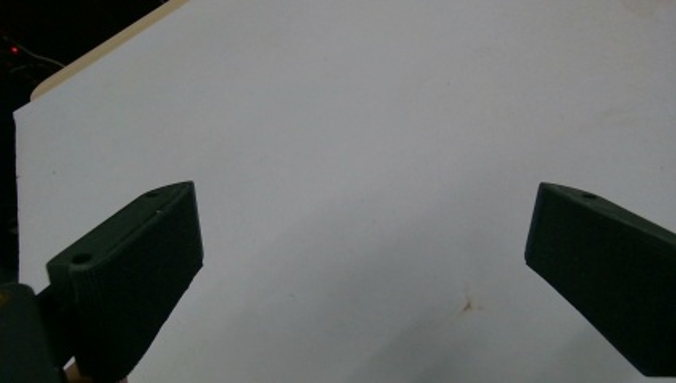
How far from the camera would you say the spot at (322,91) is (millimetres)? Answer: 233
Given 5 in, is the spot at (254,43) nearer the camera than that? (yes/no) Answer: No
